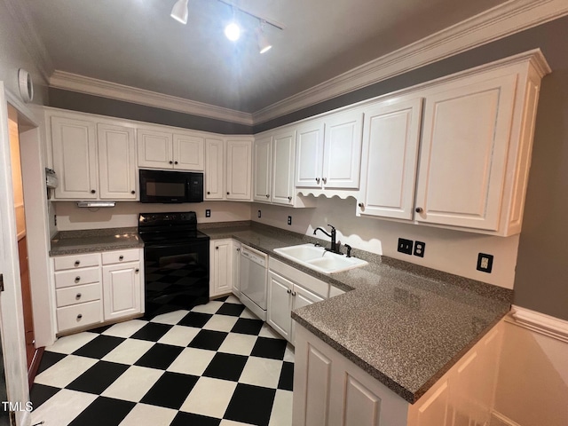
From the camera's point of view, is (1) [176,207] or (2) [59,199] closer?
(2) [59,199]

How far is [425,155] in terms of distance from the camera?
1.58 meters

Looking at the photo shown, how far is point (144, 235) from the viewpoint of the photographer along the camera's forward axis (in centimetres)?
308

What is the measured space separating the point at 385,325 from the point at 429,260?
2.94 feet

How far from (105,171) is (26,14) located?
139cm

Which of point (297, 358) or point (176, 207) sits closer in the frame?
point (297, 358)

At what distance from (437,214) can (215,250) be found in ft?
8.17

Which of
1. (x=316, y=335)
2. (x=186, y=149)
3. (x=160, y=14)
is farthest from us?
(x=186, y=149)

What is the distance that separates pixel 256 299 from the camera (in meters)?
2.83

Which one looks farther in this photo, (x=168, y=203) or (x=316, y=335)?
(x=168, y=203)

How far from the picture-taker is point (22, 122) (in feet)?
6.42

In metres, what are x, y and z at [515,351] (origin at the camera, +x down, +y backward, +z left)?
(0.84, -1.52, -1.39)

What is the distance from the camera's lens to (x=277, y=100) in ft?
10.5

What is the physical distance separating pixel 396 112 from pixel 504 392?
1.90 metres

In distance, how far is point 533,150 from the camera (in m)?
1.42

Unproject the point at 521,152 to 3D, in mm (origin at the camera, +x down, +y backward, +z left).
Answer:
(-310, -1295, -1212)

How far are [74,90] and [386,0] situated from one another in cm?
312

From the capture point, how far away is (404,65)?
1.99m

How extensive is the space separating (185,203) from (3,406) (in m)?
2.38

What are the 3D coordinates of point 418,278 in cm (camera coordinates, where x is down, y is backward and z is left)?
(48, -187, -99)

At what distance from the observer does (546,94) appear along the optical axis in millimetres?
1382

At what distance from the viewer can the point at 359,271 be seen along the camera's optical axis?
201cm

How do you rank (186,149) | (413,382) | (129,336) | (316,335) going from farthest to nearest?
1. (186,149)
2. (129,336)
3. (316,335)
4. (413,382)
